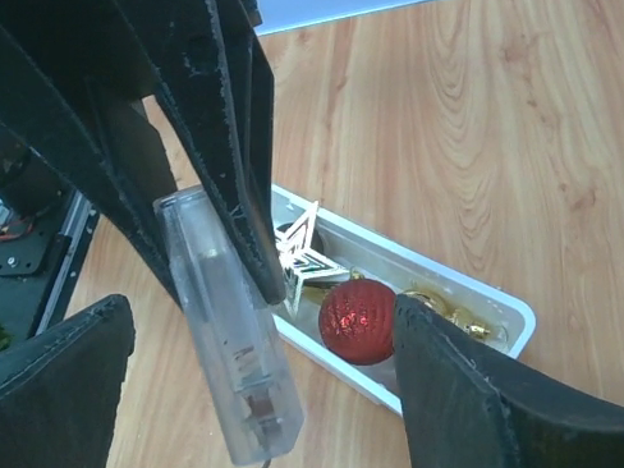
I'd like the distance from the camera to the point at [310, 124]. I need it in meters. 0.569 m
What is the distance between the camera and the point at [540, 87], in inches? 20.1 in
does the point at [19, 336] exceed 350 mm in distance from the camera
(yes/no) yes
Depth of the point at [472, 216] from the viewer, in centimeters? 45.6 cm
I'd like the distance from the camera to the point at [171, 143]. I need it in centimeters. 62.2 cm
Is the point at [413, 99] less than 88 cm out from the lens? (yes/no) yes
